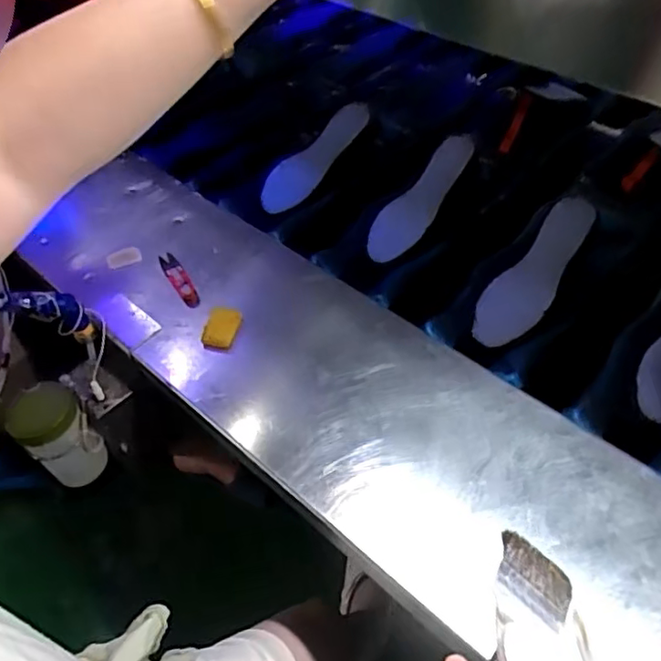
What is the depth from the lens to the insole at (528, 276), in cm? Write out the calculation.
Opposite edges: (593, 206), (479, 344)
Real size across the line of sight ≈ 22.2 cm
Apparent size = √((593 − 479)² + (344 − 206)²) = 179 px
Focal length ≈ 600 px
Distance from the camera = focal length × real size / apparent size = 600 × 22.2 / 179 = 74.4 cm
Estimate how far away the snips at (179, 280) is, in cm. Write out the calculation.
Opposite edges: (161, 255), (197, 306)
Real size across the line of sight ≈ 7.8 cm
Apparent size = √((197 − 161)² + (306 − 255)²) = 62 px
Distance from the camera = focal length × real size / apparent size = 600 × 7.8 / 62 = 75.5 cm
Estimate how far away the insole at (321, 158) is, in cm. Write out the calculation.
Opposite edges: (262, 208), (369, 111)
Real size across the line of sight ≈ 22.5 cm
Apparent size = √((369 − 262)² + (208 − 111)²) = 144 px
Distance from the camera = focal length × real size / apparent size = 600 × 22.5 / 144 = 93.8 cm
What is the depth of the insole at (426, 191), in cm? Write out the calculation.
Opposite edges: (474, 143), (370, 258)
Real size across the line of sight ≈ 22.0 cm
Apparent size = √((474 − 370)² + (258 − 143)²) = 155 px
Distance from the camera = focal length × real size / apparent size = 600 × 22.0 / 155 = 85.2 cm
